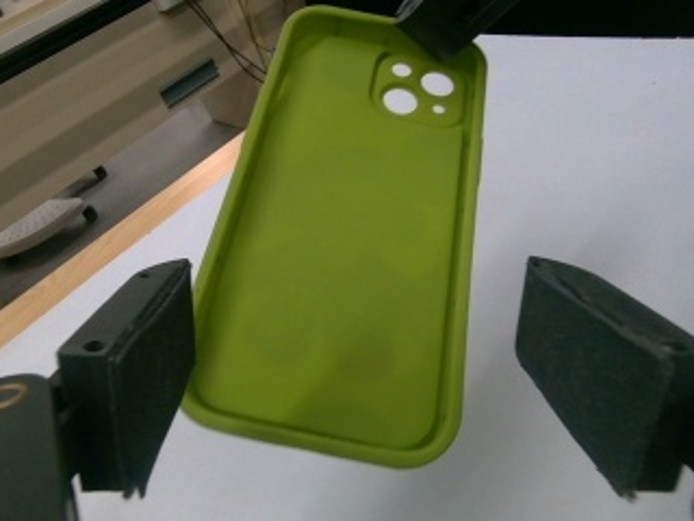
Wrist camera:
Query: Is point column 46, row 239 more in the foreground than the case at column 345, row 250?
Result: No
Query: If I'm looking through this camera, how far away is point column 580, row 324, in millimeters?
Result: About 83 mm
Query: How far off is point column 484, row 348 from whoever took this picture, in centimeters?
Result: About 25.4 cm
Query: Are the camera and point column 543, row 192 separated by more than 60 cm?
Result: No
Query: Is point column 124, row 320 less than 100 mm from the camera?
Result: Yes
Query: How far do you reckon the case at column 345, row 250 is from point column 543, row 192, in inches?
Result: About 8.9 in
